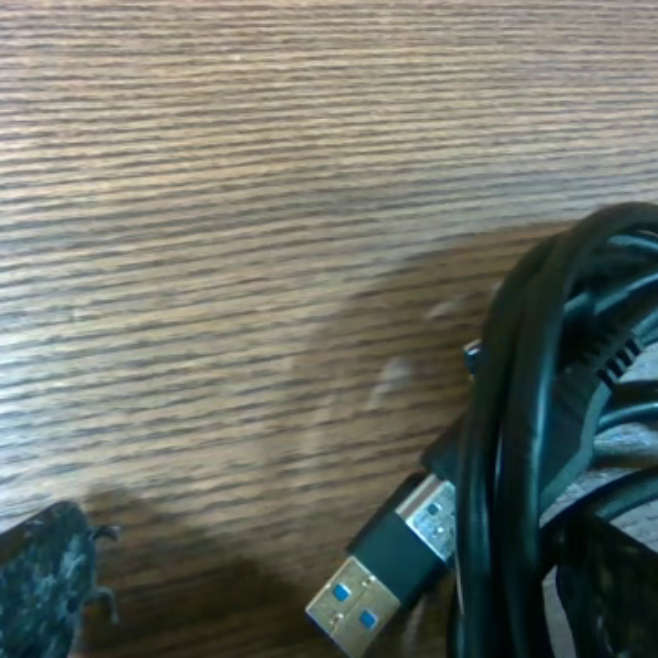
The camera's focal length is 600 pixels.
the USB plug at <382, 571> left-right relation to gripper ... right
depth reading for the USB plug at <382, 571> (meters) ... 0.102
